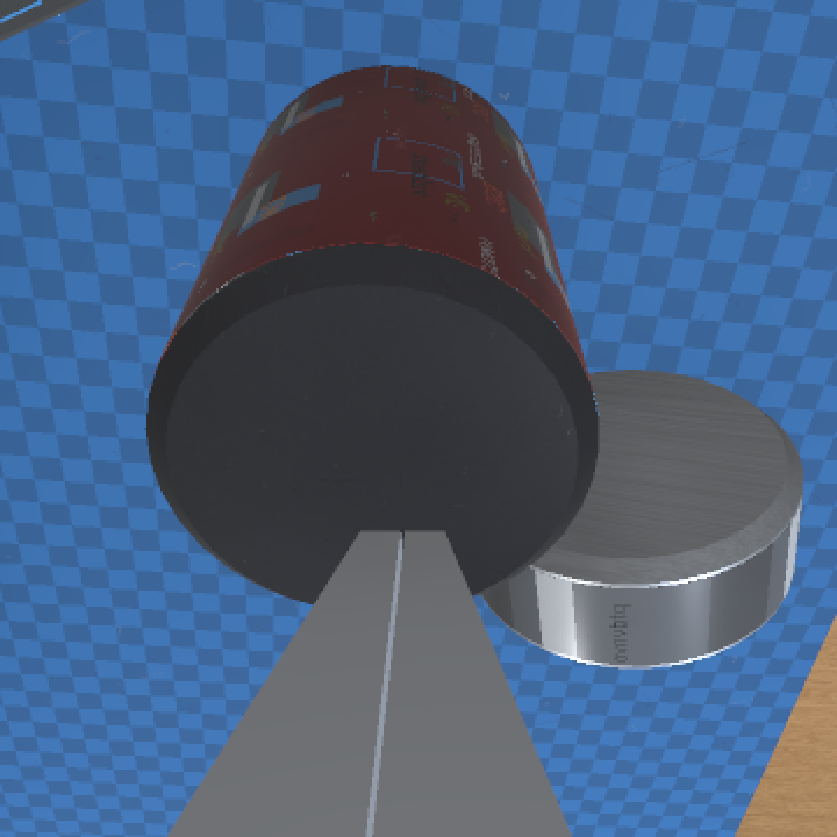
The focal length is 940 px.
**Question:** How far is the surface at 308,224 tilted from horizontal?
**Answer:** Roughly 90°.

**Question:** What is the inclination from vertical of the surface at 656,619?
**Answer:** Roughly 90°.

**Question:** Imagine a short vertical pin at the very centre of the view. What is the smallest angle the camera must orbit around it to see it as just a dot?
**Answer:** Roughly 34°.

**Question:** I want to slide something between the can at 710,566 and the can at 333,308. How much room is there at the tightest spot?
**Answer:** Roughly 1.8 cm.

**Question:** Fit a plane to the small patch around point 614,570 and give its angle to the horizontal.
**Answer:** Roughly 47°.

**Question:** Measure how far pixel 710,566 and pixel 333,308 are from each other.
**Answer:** Roughly 11.1 cm.

